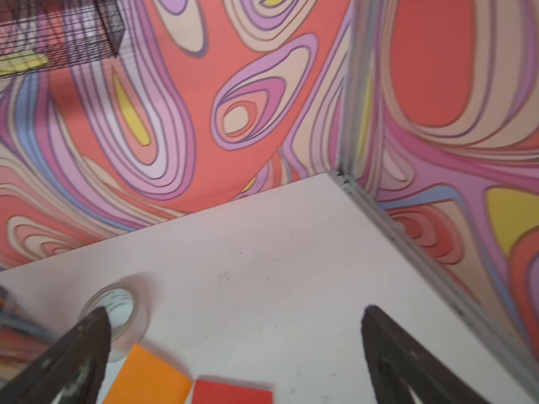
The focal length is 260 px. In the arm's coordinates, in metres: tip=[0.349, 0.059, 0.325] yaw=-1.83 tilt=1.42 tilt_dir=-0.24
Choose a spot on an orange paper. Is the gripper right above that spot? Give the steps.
Orange paper: pixel (150, 377)
Where the gripper would land: below the picture
Error right in the picture ≈ -0.179 m
Error up in the picture ≈ 0.095 m
Picture right, in the arm's axes = (cos(yaw), sin(yaw)) = (cos(-1.83), sin(-1.83)) = (-0.256, -0.967)
Picture up, in the arm's axes = (-sin(yaw), cos(yaw)) = (0.967, -0.256)
Move = error right × picture right + error up × picture up = -0.179 × (-0.256, -0.967) + 0.095 × (0.967, -0.256) = (0.138, 0.149) m
Goal = tip + move = (0.349, 0.059) + (0.138, 0.149) = (0.487, 0.208) m
Length of the move = √(0.138² + 0.149²) = 0.203 m
Lined up (within 0.02 m)? 0.203 ≥ 0.02, so no
